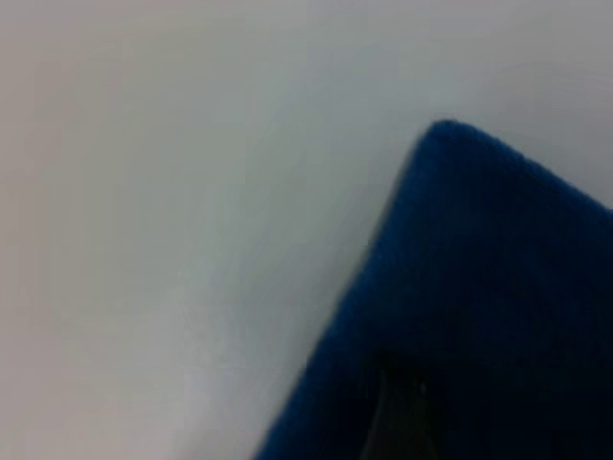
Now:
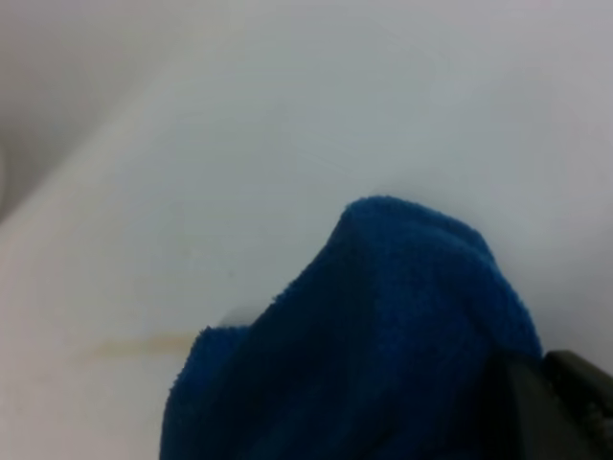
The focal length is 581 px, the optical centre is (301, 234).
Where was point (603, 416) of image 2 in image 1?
on the gripper
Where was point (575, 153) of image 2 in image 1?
out of view
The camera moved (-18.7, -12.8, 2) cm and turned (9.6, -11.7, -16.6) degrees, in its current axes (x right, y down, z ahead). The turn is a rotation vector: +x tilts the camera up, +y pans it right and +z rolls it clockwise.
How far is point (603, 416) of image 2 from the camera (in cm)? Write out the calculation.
Match in image 1: it moves with the camera, so can't triangulate
Depth ≈ 10.7 cm
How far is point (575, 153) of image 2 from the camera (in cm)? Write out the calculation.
Match in image 1: out of view, so can't triangulate
Depth ≈ 17.0 cm
